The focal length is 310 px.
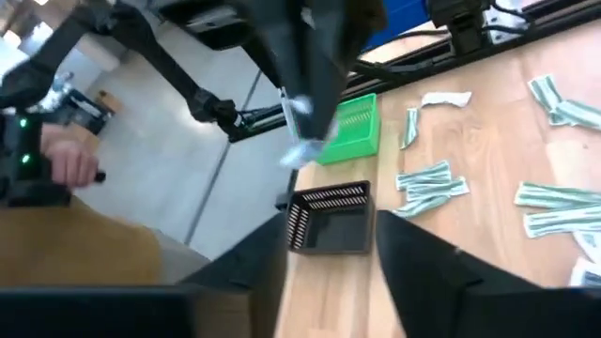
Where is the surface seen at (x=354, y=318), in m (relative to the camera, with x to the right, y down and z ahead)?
(0.071, 0.202, 0.415)

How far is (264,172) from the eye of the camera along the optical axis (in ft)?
6.85

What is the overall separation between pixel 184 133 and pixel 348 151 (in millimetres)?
3101

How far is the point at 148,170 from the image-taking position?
3.28m

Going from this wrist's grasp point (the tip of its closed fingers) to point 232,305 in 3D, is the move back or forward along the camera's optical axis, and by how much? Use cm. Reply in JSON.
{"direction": "back", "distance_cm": 6.1}

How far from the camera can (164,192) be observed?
9.073ft

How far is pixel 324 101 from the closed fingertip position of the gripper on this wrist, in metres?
0.07

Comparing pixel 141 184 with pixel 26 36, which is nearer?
pixel 141 184

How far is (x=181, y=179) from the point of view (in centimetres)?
272.0

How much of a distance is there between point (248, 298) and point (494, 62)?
60.9 cm

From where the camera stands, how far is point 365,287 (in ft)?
1.42

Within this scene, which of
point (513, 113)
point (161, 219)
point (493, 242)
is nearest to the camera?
point (493, 242)

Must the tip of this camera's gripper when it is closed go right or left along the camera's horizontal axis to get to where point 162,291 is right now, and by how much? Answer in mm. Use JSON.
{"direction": "left", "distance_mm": 27}

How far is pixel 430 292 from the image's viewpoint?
6.9cm

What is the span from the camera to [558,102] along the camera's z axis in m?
0.41

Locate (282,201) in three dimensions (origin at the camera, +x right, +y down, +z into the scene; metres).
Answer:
(-0.039, 0.060, 0.604)

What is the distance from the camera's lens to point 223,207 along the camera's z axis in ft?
6.99

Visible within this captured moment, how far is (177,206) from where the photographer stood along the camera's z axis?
249.8 cm

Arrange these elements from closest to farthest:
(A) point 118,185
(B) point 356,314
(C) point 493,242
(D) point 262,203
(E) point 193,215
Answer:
(C) point 493,242 → (B) point 356,314 → (D) point 262,203 → (E) point 193,215 → (A) point 118,185

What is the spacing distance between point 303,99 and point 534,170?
0.38 metres

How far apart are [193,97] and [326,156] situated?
1.300 ft

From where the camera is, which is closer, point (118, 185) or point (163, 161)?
point (163, 161)

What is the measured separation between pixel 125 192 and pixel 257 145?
1.89 meters

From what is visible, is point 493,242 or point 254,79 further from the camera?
point 254,79

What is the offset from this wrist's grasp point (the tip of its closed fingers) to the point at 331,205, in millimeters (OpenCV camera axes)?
(40, 41, 426)

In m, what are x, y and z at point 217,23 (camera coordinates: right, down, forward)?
(-0.055, -0.096, 0.197)

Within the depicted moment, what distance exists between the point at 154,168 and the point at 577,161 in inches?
135.71
